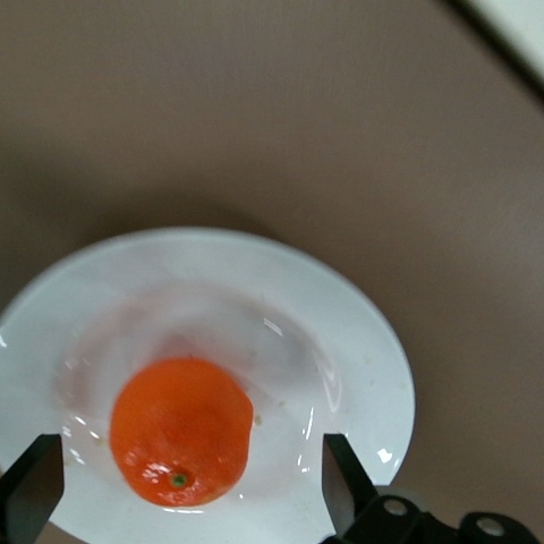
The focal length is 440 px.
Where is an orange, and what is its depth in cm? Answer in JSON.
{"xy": [180, 425], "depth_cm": 18.7}
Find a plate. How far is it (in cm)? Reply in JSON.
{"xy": [241, 300], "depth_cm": 20.7}
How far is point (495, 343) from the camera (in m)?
0.24
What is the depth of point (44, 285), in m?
0.20
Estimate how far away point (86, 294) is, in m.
0.20
